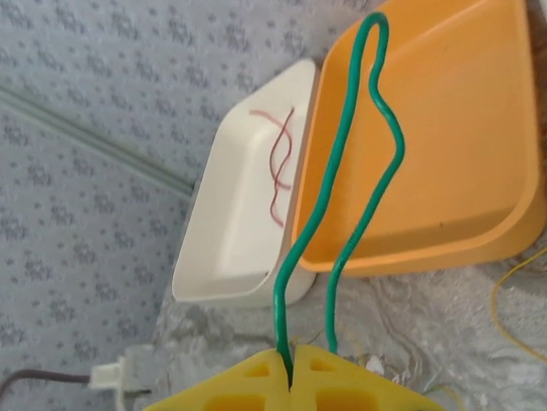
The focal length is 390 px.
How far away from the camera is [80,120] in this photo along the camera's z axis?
830mm

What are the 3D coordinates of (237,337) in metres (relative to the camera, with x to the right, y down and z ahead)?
(-0.051, 0.189, 0.554)

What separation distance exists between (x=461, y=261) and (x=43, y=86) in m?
0.785

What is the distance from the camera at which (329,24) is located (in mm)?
552

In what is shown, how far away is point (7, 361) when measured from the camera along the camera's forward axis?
65.9cm

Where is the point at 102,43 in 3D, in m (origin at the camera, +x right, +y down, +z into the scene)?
(-0.276, -0.260, 0.646)

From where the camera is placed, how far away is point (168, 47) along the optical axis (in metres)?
0.632

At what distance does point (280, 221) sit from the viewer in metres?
0.593

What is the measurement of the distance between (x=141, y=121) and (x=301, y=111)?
0.342m

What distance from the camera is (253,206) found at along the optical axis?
0.671 metres

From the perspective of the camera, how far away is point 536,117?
280mm

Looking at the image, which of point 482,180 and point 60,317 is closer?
point 482,180

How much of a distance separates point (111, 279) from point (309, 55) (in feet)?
1.906

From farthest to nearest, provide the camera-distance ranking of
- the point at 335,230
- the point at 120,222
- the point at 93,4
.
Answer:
the point at 120,222 → the point at 93,4 → the point at 335,230

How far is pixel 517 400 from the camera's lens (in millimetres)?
271

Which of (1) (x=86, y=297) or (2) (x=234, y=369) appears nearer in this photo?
(2) (x=234, y=369)

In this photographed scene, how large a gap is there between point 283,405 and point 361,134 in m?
0.491
